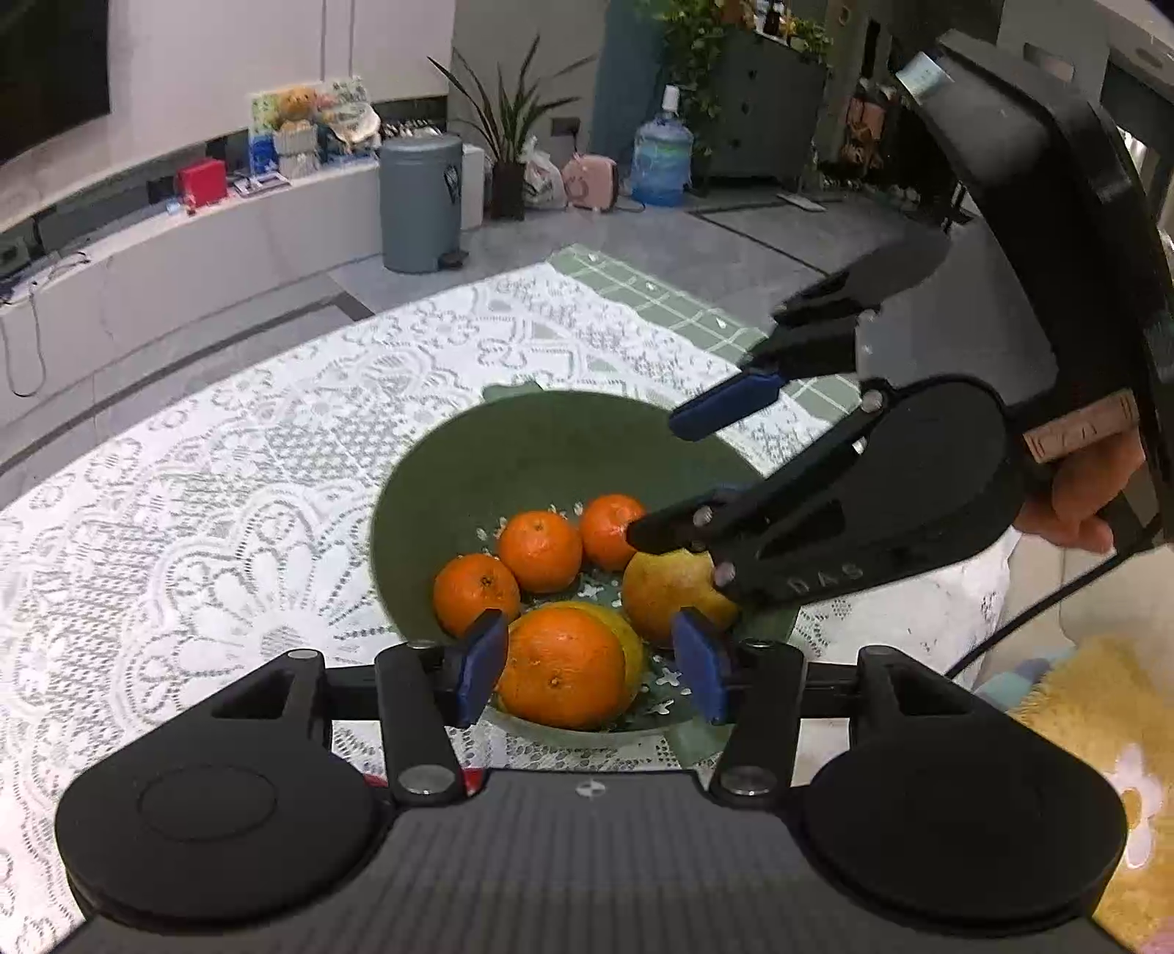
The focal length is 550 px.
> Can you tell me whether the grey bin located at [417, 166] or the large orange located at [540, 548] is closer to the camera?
large orange
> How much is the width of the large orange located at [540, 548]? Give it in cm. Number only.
4.6
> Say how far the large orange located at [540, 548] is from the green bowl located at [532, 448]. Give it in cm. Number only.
6.3
